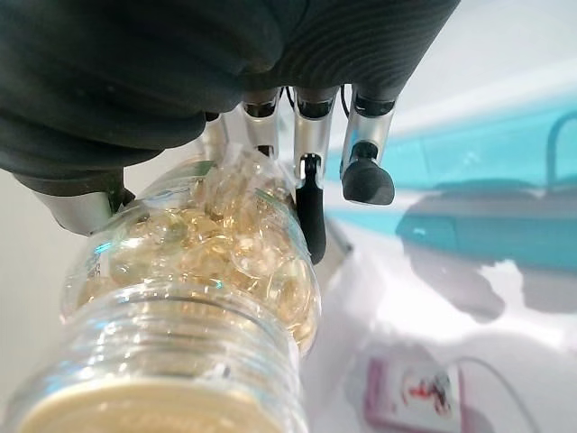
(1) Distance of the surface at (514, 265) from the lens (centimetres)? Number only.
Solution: 24.9
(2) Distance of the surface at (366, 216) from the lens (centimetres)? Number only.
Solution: 35.1
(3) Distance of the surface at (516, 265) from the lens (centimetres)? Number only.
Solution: 24.8
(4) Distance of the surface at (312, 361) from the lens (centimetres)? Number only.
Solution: 40.1
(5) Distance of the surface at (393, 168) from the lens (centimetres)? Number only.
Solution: 27.1
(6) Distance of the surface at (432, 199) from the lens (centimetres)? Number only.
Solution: 26.0
